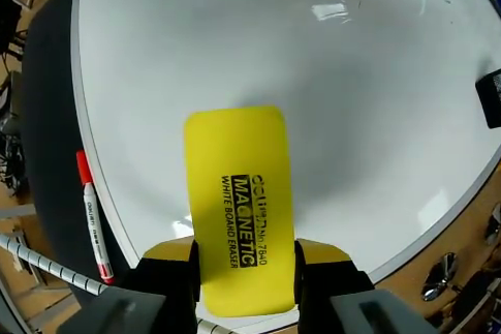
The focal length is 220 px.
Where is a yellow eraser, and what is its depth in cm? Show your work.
Pixel: (236, 147)
Edge pixels: (191, 215), (291, 208)
Apparent size = √((291 − 191)² + (215 − 208)²) = 100 px
True size ≈ 4.8 cm
Distance from the camera = focal length × true size ÷ apparent size = 220 × 4.8 ÷ 100 = 10.6 cm
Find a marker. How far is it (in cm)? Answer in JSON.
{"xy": [84, 172], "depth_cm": 18.7}
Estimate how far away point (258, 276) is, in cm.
9.5
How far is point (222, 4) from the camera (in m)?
0.19
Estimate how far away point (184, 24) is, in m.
0.19
